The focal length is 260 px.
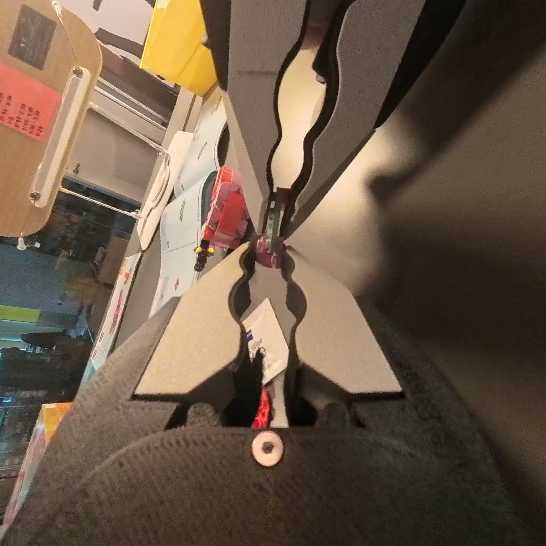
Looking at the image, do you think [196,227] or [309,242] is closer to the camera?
[309,242]

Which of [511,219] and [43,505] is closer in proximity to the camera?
[43,505]

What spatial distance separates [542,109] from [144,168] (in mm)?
4461

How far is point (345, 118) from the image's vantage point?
4.05 inches

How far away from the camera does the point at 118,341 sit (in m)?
0.45

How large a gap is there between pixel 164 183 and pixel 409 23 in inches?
18.38

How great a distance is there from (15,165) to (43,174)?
4.7 centimetres

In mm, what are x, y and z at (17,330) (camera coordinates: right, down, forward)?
(-3699, 833, 3700)

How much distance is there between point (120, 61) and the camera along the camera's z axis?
2308 mm

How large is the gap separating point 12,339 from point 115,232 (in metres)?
2.09

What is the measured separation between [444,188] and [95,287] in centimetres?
327.4

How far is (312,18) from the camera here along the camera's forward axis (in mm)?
107

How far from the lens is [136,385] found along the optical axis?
65 millimetres

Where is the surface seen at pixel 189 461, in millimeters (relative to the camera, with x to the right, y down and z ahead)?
(-16, 35, 48)

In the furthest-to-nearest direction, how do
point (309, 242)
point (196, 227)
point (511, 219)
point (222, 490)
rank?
point (196, 227)
point (309, 242)
point (511, 219)
point (222, 490)

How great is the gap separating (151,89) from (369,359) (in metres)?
3.24

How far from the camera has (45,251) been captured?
361.2 cm

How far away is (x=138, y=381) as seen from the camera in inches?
2.60

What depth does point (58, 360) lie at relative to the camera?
349.4 centimetres

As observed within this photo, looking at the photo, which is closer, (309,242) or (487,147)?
(487,147)

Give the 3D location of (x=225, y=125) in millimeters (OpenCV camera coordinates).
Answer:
(-60, -184, 322)

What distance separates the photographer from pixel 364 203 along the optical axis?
0.480ft

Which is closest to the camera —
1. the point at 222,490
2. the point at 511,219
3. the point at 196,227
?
the point at 222,490
